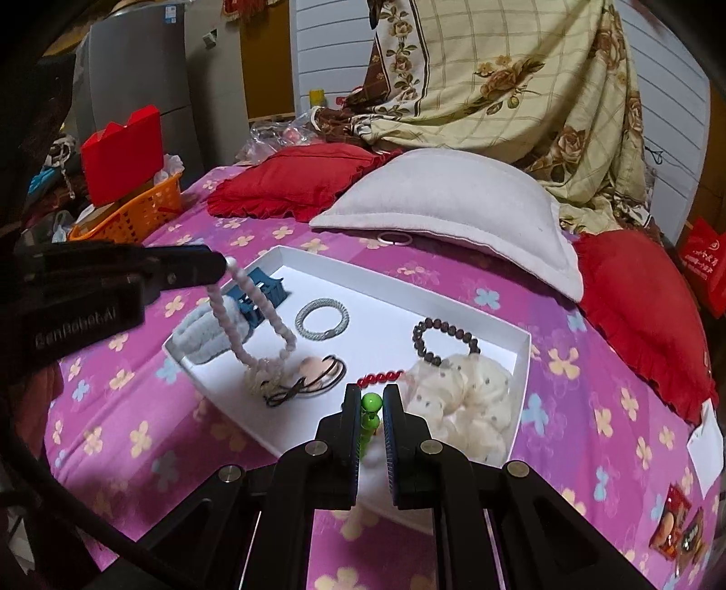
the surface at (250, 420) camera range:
23.0 centimeters
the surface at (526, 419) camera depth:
22.0 centimeters
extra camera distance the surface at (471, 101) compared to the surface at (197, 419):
37.5 centimeters
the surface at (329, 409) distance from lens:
23.9 centimeters
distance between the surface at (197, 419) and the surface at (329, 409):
13.4 centimeters
